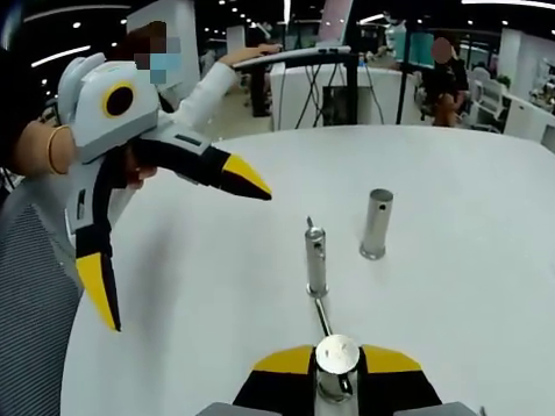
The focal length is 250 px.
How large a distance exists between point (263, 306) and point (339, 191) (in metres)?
0.180

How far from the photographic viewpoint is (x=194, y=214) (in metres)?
0.310

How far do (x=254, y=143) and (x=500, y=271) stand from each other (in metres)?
0.450

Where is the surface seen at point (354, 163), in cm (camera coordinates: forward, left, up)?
(36.4, -11.6, 7.1)

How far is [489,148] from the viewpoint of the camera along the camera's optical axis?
0.408 metres

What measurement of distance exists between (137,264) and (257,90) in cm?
351.6

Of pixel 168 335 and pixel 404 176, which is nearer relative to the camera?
pixel 168 335

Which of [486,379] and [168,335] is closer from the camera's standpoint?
[486,379]

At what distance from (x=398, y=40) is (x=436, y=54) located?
29.6 centimetres

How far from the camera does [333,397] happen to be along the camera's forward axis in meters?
0.116

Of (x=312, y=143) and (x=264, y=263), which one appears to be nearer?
(x=264, y=263)

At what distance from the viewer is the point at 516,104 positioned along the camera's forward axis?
1735mm

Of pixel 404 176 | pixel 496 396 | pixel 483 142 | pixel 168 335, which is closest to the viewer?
pixel 496 396

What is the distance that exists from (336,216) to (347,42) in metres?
0.443

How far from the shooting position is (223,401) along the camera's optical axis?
0.420 ft

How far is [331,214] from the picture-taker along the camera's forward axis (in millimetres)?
271

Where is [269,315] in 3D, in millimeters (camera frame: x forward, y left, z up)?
(182, 9, -84)

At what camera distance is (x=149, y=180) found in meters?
0.424

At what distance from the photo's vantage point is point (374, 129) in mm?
487

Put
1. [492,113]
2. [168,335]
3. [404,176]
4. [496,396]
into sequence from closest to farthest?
1. [496,396]
2. [168,335]
3. [404,176]
4. [492,113]

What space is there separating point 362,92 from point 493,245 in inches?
74.68

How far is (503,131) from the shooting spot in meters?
2.124

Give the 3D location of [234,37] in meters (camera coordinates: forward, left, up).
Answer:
(4.245, 1.086, 3.580)
